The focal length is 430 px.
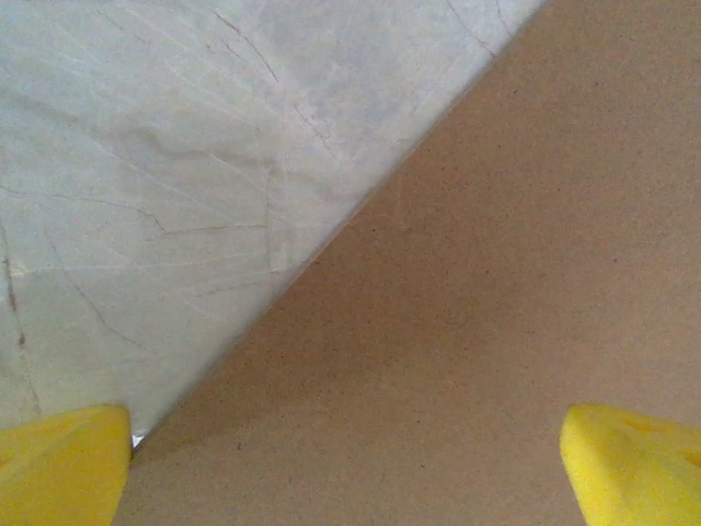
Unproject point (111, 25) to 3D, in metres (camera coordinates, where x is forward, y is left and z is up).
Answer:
(0.073, 0.040, 0.041)

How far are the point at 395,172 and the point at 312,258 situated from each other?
28 millimetres

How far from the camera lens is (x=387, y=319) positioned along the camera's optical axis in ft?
0.36

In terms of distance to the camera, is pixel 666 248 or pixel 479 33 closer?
pixel 479 33

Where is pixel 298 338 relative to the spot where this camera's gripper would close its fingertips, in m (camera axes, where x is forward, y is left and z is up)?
(0.009, 0.012, 0.018)

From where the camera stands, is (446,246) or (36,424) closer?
(36,424)

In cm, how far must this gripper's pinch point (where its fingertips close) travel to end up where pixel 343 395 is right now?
1.7

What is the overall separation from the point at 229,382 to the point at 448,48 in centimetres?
8.8

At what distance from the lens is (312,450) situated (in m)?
0.11

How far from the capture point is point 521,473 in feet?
0.43

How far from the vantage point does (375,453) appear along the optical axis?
115mm

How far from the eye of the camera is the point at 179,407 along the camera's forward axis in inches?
3.76

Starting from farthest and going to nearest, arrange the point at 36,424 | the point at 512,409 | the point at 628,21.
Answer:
the point at 512,409 → the point at 628,21 → the point at 36,424

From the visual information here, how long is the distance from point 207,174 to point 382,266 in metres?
0.05

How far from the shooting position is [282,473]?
0.11 metres

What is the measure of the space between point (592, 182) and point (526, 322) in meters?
0.04

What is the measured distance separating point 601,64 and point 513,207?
4.0cm

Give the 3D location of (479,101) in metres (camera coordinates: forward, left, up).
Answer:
(0.098, -0.031, 0.037)

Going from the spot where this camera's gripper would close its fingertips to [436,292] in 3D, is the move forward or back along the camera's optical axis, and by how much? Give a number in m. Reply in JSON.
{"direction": "forward", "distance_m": 0.020}

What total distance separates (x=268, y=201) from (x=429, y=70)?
0.145 feet

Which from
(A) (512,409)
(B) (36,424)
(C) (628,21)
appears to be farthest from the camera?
(A) (512,409)

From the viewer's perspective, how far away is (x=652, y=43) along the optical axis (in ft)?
0.35

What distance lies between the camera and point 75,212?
77mm

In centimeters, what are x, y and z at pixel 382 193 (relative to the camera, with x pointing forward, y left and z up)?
(10.1, -0.9, 1.7)

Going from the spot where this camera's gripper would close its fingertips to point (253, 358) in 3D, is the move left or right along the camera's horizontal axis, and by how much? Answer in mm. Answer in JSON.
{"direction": "left", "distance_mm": 22}

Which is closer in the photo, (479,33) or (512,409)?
(479,33)

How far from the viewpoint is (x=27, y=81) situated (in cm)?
7.1
